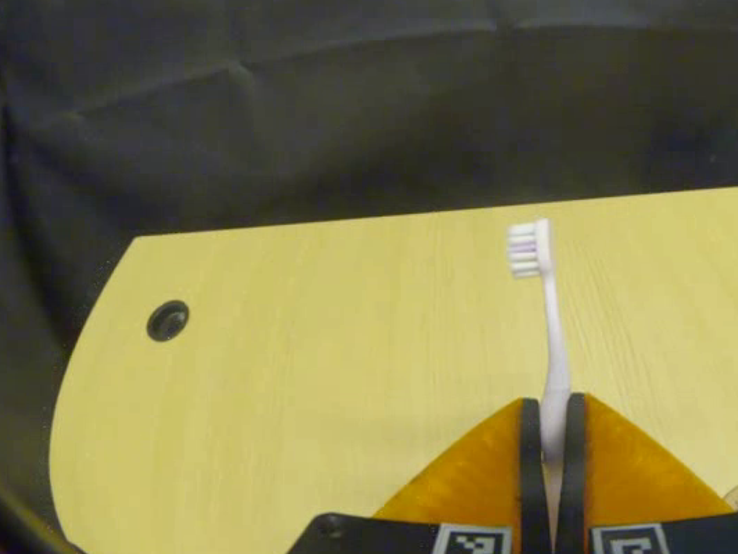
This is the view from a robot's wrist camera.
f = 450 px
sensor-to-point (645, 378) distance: 29.4 cm.
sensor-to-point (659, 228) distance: 39.7 cm.
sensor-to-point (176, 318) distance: 48.5 cm.
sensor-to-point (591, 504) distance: 8.0 cm.
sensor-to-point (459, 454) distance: 11.2 cm.
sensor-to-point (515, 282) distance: 40.3 cm.
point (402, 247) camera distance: 47.8 cm.
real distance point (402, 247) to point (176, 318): 28.3 cm.
